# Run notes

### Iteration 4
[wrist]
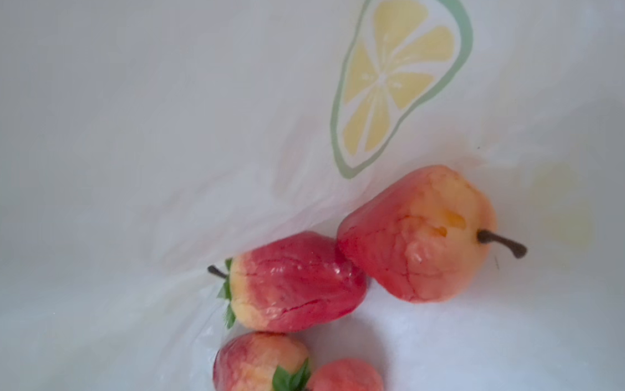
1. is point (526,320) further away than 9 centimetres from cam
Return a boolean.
True
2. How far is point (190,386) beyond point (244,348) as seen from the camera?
Approximately 6.8 centimetres.
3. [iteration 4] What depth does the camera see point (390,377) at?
Approximately 18.1 centimetres.
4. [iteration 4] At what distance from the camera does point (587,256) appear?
Approximately 14.6 centimetres.

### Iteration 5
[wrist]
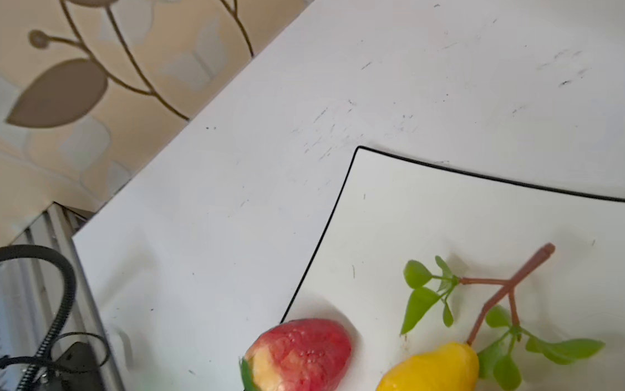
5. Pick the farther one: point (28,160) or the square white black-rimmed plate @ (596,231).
Point (28,160).
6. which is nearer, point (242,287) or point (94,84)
Point (242,287).
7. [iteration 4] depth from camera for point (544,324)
Approximately 14.9 centimetres.
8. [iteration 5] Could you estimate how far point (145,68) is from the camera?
Approximately 49.1 centimetres.
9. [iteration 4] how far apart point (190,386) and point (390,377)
Approximately 15.2 centimetres.
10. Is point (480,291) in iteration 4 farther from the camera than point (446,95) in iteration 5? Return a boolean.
False
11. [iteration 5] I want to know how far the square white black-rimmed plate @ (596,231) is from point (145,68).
Approximately 49.7 centimetres.
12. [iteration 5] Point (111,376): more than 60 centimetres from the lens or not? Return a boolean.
False
